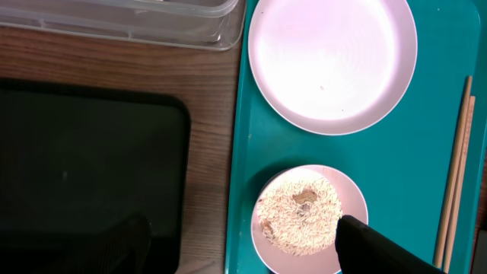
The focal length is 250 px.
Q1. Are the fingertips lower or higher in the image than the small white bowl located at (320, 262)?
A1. higher

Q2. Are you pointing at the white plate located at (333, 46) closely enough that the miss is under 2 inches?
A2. no

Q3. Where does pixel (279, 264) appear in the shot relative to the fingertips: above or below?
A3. below

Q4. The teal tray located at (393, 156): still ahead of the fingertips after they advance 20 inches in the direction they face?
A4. no

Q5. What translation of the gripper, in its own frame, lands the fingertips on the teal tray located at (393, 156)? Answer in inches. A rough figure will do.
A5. right: 7 inches; down: 3 inches; forward: 7 inches

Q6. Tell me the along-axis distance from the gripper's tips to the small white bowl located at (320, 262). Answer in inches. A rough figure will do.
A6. 4 inches

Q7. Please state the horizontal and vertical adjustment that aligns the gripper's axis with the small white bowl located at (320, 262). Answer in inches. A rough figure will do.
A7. right: 3 inches; down: 6 inches

